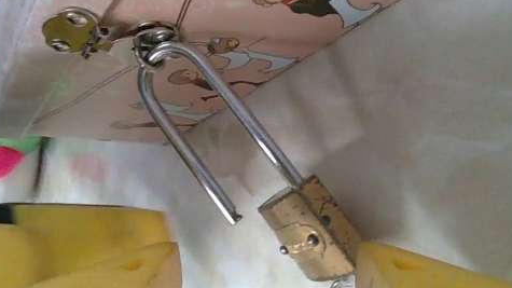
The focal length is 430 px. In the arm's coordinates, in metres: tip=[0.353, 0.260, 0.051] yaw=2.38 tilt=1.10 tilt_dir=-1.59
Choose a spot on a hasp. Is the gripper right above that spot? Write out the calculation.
Hasp: at (82, 32)
Where the gripper would land: (343, 257)
Offset right in the image: about -0.030 m
Offset up in the image: about 0.057 m
Image right, in the arm's axes = (cos(yaw), sin(yaw)) = (cos(2.38), sin(2.38)) = (-0.724, 0.690)
Image up, in the arm's axes = (-sin(yaw), cos(yaw)) = (-0.690, -0.724)
Move = offset right * image right + offset up * image up = -0.030 * (-0.724, 0.690) + 0.057 * (-0.690, -0.724) = (-0.018, -0.062) m
Goal = tip + move = (0.353, 0.260) + (-0.018, -0.062) = (0.335, 0.198) m
Distance to move = sqrt((-0.018)^2 + (-0.062)^2) = 0.065 m
Lined up (within 0.02 m)? 0.065 >= 0.02, so no
